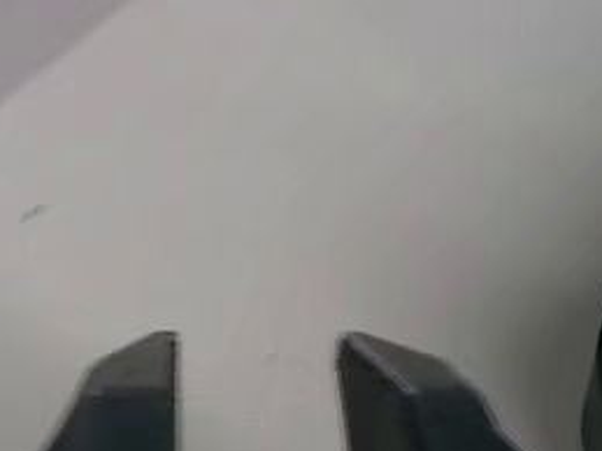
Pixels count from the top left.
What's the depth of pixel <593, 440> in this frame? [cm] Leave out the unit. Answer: 16.9
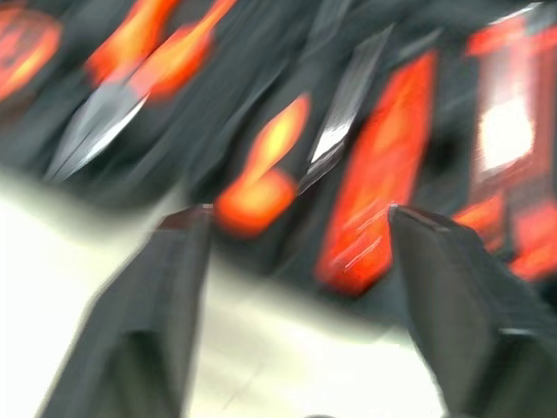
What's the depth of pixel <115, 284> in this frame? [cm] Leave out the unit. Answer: 6.8
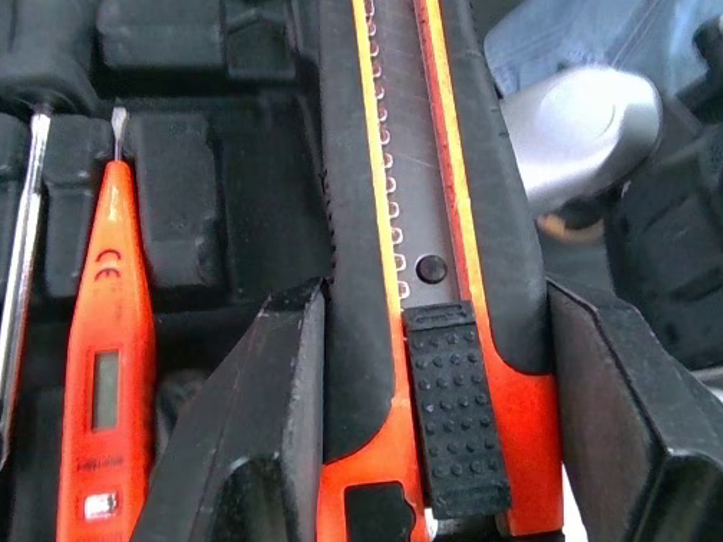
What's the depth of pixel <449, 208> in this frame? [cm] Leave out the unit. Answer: 10.5
